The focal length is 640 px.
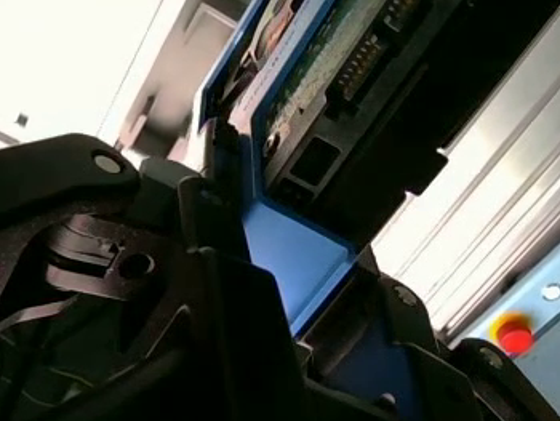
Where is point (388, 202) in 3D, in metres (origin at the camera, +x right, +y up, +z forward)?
(0.022, 0.002, 0.133)

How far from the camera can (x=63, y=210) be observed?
95 mm

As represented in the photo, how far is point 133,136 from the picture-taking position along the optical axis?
0.483 meters

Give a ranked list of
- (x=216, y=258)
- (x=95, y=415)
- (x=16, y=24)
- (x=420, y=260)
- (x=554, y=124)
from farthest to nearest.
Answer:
(x=420, y=260)
(x=554, y=124)
(x=16, y=24)
(x=216, y=258)
(x=95, y=415)

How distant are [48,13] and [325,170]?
0.413m

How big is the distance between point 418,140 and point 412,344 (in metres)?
0.041

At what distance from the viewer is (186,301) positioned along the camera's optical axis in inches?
3.70

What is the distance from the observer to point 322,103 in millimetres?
128

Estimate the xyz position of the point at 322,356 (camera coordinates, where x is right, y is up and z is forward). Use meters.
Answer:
(0.009, -0.030, 0.131)

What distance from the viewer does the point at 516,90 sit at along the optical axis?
522 mm

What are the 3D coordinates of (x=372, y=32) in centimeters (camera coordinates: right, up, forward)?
(1.7, 3.4, 12.3)

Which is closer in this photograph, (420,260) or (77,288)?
(77,288)

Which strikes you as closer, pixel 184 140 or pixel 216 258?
pixel 216 258

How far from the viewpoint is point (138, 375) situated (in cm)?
8.0

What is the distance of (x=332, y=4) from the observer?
0.150m

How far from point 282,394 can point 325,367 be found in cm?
5.2

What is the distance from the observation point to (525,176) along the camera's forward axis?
0.558 m

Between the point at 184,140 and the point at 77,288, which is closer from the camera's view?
the point at 77,288

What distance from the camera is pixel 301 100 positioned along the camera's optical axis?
0.143 meters

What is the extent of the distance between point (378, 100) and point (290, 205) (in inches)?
1.09

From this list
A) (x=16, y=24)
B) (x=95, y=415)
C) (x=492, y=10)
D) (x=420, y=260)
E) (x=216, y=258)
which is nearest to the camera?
(x=95, y=415)
